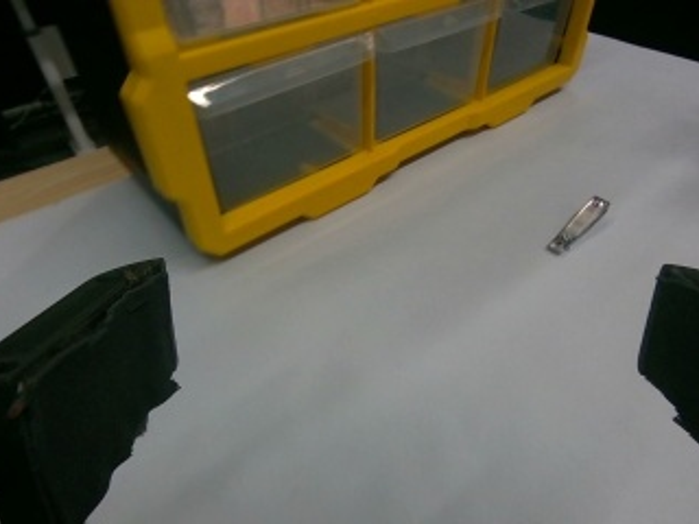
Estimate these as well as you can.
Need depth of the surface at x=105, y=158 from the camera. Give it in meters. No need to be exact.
0.40
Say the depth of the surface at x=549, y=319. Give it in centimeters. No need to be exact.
25
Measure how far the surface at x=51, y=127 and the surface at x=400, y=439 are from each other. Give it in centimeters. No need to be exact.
179
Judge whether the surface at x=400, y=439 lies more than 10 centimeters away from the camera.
yes
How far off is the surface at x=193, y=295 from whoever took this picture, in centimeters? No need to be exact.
27
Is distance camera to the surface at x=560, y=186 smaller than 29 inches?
yes
